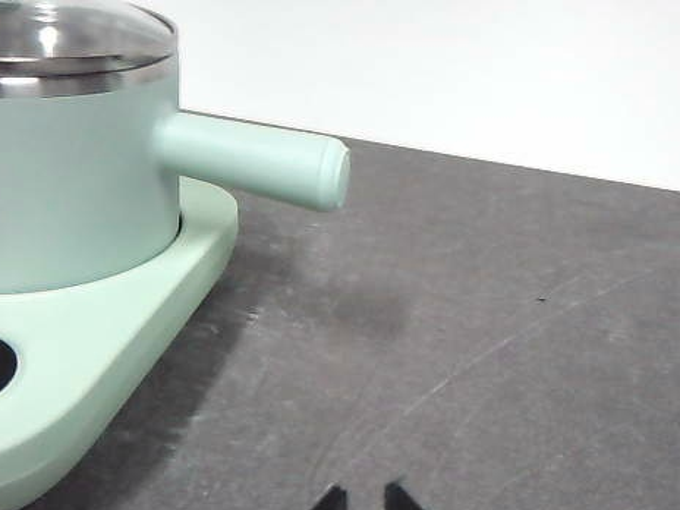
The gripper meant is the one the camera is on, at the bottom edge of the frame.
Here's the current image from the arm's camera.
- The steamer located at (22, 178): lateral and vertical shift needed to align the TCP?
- Shift 13.0 cm to the left and 4.2 cm up.
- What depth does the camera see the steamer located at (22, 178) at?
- The steamer located at (22, 178) sits about 25.1 cm away.
